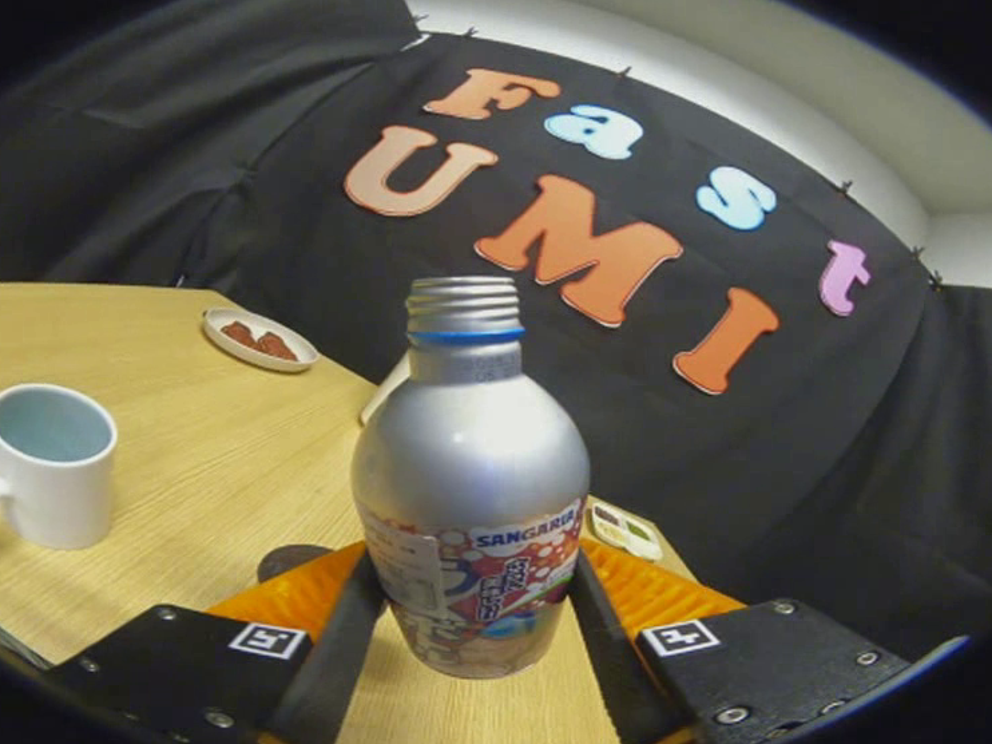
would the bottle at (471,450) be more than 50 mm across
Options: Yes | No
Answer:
Yes
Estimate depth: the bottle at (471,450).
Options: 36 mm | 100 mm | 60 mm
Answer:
100 mm
